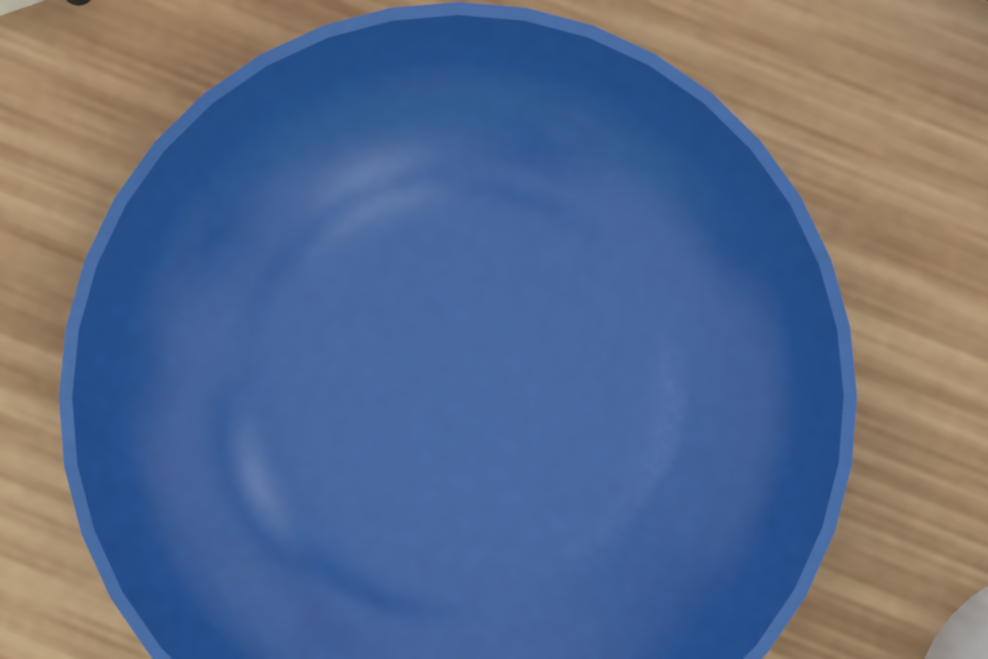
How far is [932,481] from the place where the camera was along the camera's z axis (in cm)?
43.2

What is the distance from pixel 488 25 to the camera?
0.399 metres

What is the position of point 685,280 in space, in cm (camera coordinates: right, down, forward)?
(4.6, -1.2, 42.2)

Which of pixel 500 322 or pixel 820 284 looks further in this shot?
pixel 500 322

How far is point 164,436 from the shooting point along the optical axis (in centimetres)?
41.3

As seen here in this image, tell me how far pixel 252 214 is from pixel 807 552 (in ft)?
0.500

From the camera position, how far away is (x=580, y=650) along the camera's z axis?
0.414 meters

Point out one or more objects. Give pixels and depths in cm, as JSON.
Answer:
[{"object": "bowl", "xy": [458, 358], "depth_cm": 42.8}]

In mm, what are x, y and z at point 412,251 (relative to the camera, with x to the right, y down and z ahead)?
(-20, -19, 429)

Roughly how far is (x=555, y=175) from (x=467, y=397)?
0.191 ft

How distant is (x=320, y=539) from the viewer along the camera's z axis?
42.5 centimetres

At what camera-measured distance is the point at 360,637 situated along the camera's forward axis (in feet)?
1.368

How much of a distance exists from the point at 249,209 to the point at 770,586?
151mm

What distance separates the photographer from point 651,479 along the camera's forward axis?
1.396 feet

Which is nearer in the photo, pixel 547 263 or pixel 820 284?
pixel 820 284

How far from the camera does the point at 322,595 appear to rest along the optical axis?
1.377ft

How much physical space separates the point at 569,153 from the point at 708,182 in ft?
0.115
